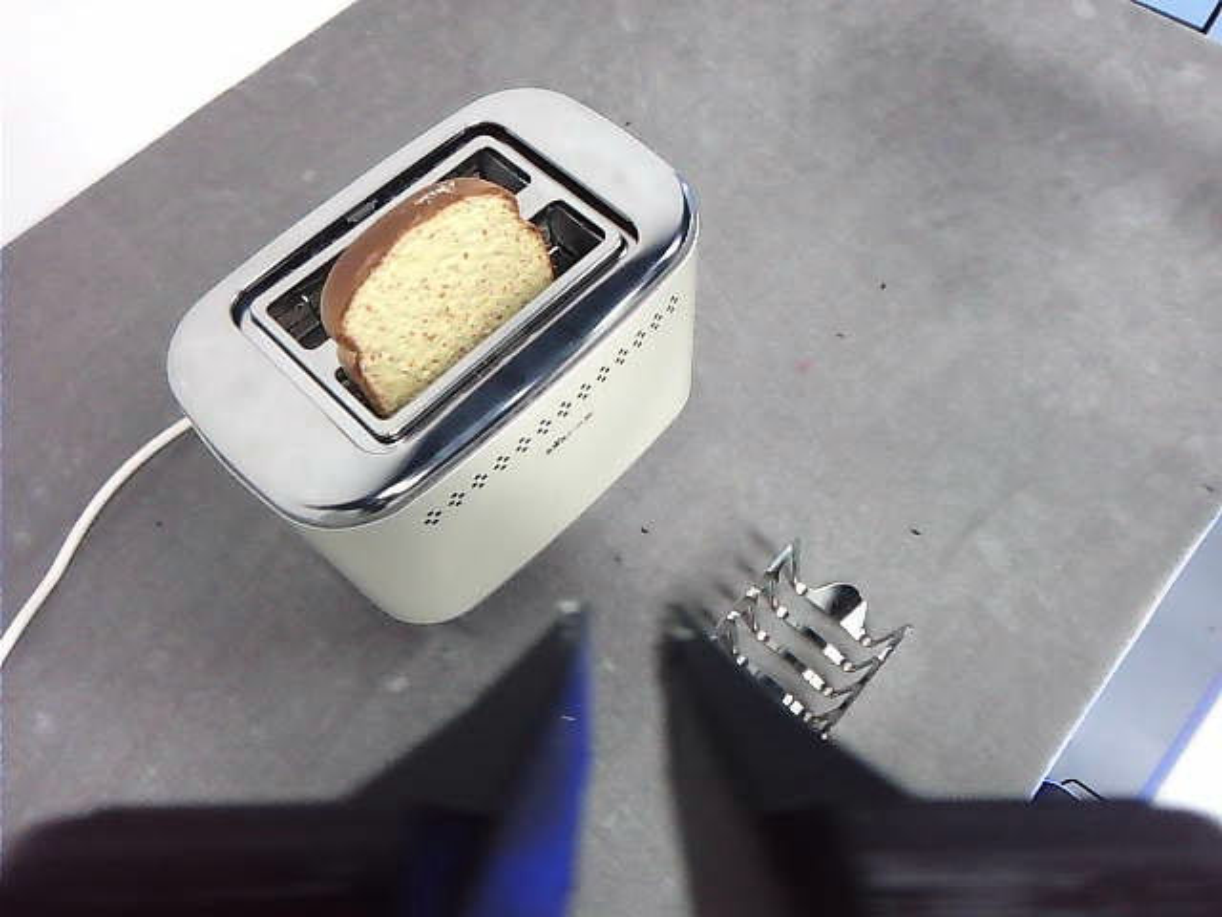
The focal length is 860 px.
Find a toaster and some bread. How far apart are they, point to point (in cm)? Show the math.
Toaster: at (430, 501), depth ~ 38.2 cm
Bread: at (451, 262), depth ~ 37.7 cm
Difference across the image ~ 10.5 cm
Depth difference = 38.2 - 37.7 = 0.5 cm
Straight-line distance = sqrt(difference across the image**2 + depth difference**2) = sqrt(10.5**2 + 0.5**2) = 10.5 cm
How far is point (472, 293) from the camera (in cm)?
39.2
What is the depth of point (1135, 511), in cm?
53.1
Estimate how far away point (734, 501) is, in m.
0.548
